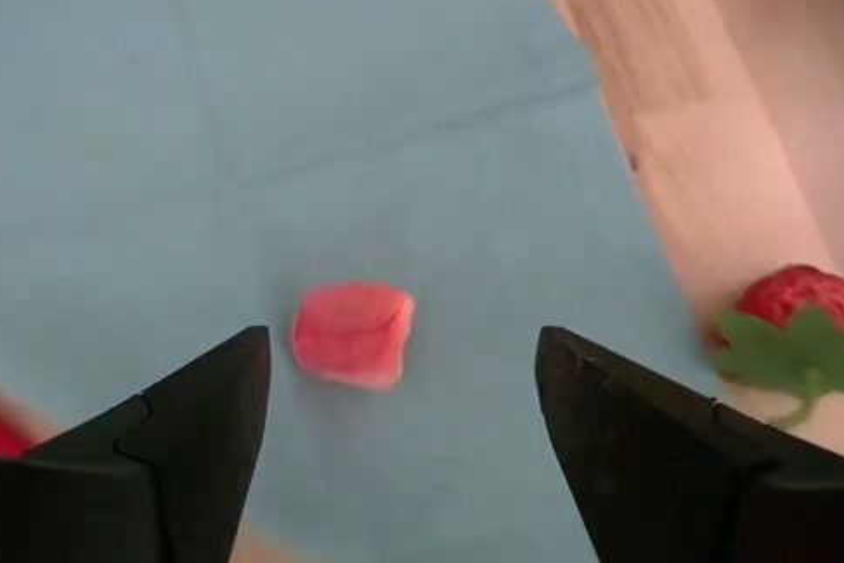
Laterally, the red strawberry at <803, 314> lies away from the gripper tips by 4 in to the right.
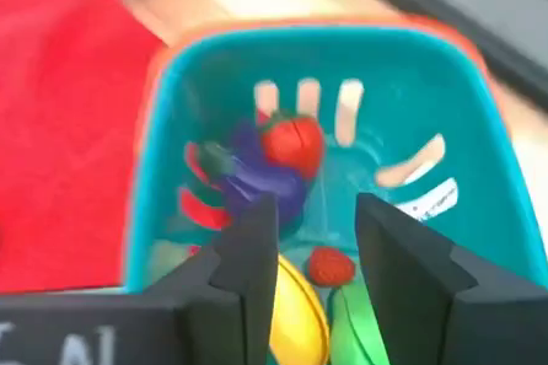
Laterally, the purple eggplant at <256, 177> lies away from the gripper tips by 1 in to the left.
